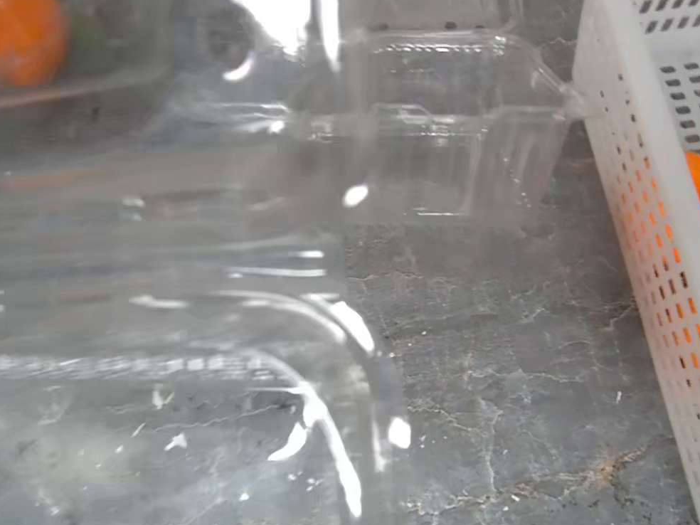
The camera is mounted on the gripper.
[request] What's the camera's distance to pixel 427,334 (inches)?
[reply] 10.6 inches
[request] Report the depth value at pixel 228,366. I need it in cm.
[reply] 26.9 centimeters
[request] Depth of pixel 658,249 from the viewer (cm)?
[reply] 21.9 centimeters
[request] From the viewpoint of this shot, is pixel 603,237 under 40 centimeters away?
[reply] Yes
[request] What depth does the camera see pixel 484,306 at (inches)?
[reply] 10.8 inches
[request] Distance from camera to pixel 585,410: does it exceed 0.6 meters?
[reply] No
